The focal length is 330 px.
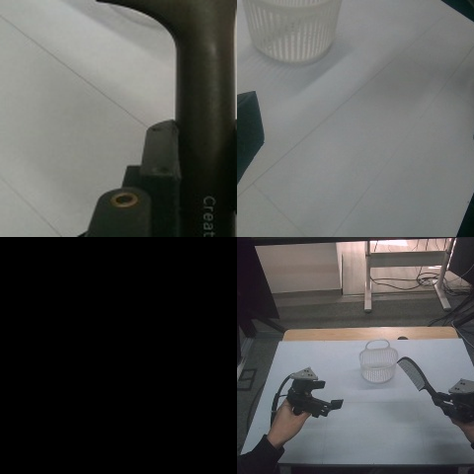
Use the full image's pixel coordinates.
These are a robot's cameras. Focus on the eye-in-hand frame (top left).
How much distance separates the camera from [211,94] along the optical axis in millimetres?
84

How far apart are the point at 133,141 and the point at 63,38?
0.116 meters

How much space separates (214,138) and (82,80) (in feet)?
0.632

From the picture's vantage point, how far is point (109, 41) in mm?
288

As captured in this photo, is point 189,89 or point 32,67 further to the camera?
point 32,67

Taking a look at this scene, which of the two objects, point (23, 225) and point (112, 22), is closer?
point (23, 225)

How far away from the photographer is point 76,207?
21.1 cm

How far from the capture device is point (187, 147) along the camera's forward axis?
85mm

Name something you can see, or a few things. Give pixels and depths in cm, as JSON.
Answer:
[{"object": "comb handle", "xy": [204, 111], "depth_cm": 8.4}]

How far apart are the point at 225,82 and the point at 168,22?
0.023 meters

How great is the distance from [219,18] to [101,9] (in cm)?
23.8

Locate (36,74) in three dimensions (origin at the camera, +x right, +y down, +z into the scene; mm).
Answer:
(-62, -34, 272)

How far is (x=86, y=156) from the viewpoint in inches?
9.07

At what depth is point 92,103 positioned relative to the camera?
0.254 m

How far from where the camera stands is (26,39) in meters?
0.293

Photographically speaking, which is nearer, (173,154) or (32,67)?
(173,154)

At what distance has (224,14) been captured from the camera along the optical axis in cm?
8.7

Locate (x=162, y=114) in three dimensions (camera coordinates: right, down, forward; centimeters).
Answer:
(3.3, -0.3, 24.4)
